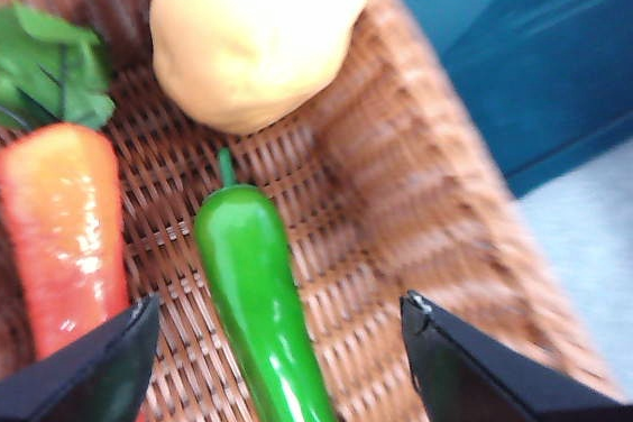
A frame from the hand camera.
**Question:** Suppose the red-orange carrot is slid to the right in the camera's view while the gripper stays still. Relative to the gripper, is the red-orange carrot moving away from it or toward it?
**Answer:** toward it

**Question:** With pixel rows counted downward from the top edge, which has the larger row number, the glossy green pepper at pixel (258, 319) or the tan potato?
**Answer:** the glossy green pepper

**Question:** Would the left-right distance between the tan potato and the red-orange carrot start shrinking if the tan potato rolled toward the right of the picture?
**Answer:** no

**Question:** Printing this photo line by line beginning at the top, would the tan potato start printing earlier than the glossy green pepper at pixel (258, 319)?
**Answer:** yes

